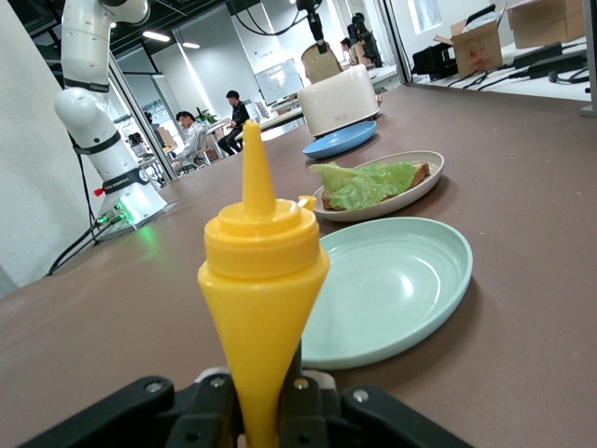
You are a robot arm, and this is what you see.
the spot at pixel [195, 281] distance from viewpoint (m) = 0.513
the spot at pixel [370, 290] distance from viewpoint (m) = 0.322
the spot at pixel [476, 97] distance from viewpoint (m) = 0.857
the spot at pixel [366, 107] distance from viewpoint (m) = 1.079
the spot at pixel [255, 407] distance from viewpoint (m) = 0.116
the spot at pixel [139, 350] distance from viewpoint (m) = 0.397
